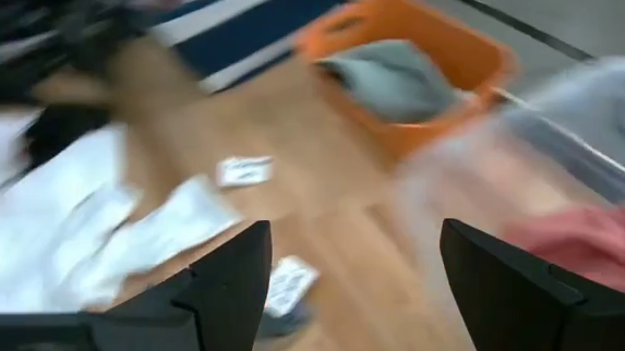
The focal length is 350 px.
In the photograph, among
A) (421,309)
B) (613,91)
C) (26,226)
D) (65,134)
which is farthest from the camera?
(65,134)

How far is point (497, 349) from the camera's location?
76 millimetres

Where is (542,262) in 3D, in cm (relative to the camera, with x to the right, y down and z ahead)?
(5.0, 1.9, 7.3)

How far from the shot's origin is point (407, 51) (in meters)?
0.347

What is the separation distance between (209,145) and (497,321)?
0.408 m

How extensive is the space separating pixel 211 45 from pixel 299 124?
143 mm

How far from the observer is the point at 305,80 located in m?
0.482

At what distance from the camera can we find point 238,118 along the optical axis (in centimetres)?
46.2

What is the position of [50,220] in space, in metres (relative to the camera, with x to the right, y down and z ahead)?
(-0.288, 0.050, 0.399)

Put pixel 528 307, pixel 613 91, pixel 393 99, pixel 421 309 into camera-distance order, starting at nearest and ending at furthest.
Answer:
pixel 528 307, pixel 613 91, pixel 421 309, pixel 393 99

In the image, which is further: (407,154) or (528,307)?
(407,154)

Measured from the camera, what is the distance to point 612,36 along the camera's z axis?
5.435 feet

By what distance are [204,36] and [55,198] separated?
0.249 meters

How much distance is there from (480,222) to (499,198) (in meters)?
0.033

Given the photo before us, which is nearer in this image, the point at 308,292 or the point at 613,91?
the point at 613,91

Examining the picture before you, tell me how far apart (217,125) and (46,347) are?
0.442 m

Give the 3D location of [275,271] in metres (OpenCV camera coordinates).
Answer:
(-0.032, 0.086, 0.315)

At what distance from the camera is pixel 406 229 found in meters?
0.331

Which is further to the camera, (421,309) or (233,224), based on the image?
(233,224)

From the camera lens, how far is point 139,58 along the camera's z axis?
1.924 feet

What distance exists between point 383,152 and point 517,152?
0.455ft

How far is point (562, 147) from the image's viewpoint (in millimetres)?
337

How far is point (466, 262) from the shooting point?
88 mm
